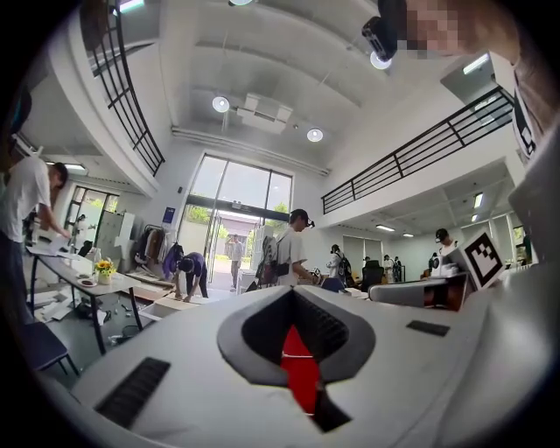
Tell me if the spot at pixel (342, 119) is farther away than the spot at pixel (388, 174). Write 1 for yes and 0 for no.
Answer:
1
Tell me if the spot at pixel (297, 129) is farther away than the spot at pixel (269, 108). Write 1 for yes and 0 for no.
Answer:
1
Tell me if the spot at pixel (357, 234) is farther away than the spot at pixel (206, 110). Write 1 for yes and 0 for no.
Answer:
1
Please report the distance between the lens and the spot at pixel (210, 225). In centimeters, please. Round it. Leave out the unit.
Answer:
329
